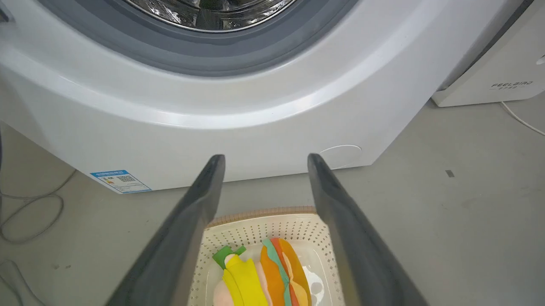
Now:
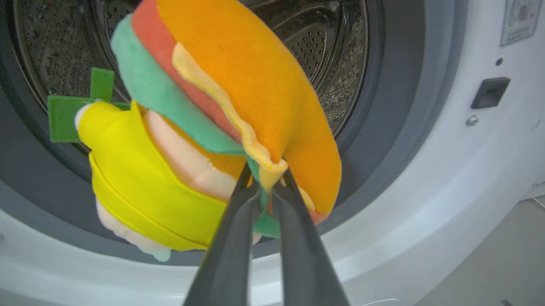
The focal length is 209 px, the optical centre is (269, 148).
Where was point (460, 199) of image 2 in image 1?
[415, 19]
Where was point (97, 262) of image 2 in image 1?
[103, 73]
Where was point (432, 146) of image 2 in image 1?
out of view
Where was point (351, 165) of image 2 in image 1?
out of view
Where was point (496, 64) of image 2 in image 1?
out of view
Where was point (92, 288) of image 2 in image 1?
[102, 100]
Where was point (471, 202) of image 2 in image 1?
[423, 20]
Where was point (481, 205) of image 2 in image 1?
[431, 21]
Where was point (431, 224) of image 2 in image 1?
[388, 47]
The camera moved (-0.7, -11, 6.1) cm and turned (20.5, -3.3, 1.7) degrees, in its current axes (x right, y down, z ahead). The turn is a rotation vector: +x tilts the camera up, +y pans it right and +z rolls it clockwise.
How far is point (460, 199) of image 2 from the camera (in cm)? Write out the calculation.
In image 1: (415, 19)
Lens distortion: too large to triangulate
Depth by eye: about 18.5 cm
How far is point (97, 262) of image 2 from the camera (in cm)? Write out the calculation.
In image 1: (103, 73)
Lens distortion: too large to triangulate
Depth by eye: about 20.8 cm
